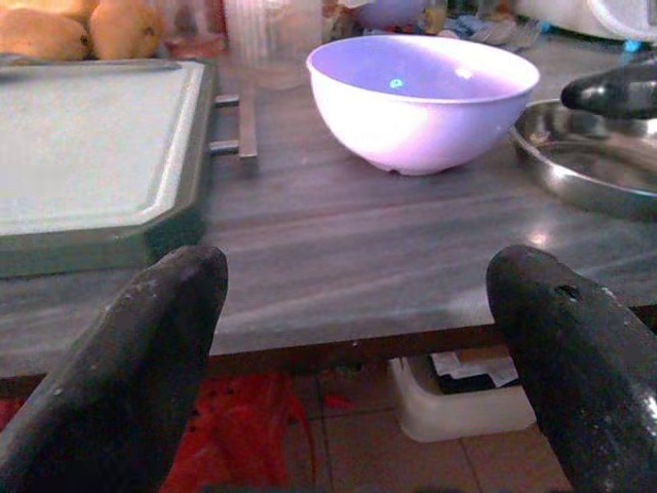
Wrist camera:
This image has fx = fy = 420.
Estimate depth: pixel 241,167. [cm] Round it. 27 centimetres
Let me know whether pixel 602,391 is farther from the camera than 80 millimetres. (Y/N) N
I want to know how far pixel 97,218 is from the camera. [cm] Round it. 19 centimetres
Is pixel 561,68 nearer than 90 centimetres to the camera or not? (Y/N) Y
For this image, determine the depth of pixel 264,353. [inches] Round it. 7 inches
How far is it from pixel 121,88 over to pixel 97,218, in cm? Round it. 20 centimetres
